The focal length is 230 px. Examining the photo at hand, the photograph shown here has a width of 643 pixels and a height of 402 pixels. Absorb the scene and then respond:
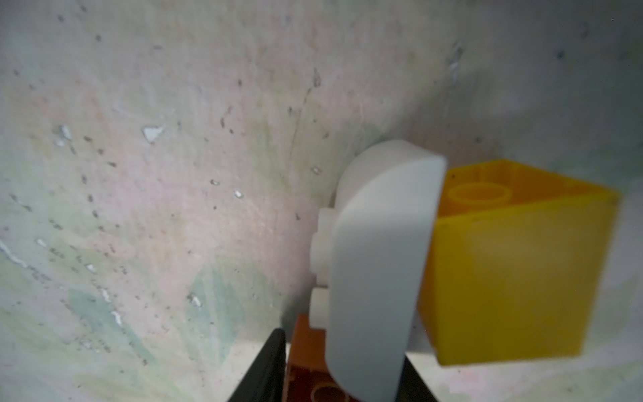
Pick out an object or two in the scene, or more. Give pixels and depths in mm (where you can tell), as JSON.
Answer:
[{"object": "loose brown brick", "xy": [302, 344]}, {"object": "white brick", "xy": [379, 260]}, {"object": "yellow brick", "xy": [515, 275], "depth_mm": 46}]

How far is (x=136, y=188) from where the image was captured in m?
0.079

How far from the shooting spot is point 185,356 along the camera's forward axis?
0.108 m

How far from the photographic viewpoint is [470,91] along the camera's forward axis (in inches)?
2.46

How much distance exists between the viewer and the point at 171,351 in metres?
0.108

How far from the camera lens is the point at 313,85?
0.064 meters

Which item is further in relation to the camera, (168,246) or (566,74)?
(168,246)

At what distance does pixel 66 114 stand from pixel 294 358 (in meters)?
0.103

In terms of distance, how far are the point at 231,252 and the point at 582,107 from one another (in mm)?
116

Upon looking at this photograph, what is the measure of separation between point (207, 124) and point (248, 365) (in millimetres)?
100

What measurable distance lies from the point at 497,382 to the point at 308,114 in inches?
5.20

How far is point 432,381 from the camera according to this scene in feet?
0.337

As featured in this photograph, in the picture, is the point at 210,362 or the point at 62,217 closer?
the point at 62,217

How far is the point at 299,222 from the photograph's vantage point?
3.14 inches

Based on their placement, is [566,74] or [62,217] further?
[62,217]

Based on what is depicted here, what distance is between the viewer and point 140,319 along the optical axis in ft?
0.333

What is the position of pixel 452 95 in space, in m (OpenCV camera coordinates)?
(0.035, -0.030, 0.063)

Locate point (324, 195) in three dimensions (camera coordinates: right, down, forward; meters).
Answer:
(-0.001, -0.004, 0.076)
